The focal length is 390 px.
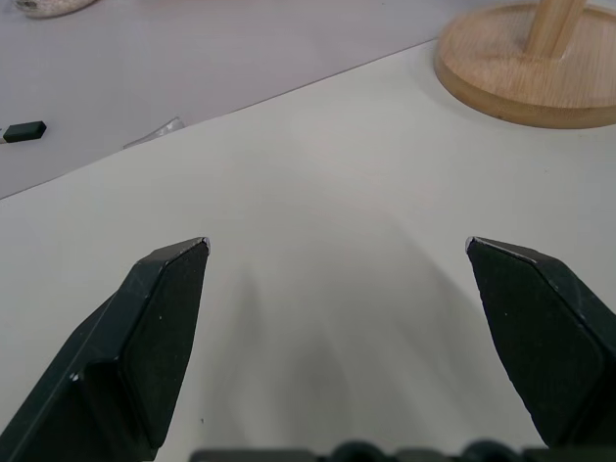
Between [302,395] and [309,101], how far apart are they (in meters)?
0.17

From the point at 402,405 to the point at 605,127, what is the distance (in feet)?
0.60

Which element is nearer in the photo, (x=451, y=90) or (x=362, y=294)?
(x=362, y=294)

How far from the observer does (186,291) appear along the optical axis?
84 mm

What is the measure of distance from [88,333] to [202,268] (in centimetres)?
3.7

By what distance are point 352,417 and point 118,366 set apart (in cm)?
8.5

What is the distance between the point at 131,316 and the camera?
0.209 ft

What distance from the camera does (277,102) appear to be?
0.789ft

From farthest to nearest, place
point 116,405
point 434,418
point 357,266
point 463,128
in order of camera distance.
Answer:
point 463,128
point 357,266
point 434,418
point 116,405

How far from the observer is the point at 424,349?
13.0 cm

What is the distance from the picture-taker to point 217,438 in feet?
0.39

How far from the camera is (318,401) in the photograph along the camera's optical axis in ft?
0.41

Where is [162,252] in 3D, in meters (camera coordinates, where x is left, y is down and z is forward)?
(0.032, 0.005, 0.085)

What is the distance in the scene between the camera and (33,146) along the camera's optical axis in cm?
23.8

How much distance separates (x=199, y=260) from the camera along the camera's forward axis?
9.4 cm

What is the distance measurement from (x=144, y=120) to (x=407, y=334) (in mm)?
205

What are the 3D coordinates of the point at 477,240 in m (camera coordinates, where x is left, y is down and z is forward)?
(-0.044, 0.002, 0.099)

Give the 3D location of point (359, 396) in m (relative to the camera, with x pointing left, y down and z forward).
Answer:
(-0.017, 0.054, 0.124)

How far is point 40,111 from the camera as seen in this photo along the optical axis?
0.861ft

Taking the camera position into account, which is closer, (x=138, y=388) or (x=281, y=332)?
(x=138, y=388)

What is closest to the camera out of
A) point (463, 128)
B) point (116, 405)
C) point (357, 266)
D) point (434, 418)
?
point (116, 405)

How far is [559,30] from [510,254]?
19.3 cm
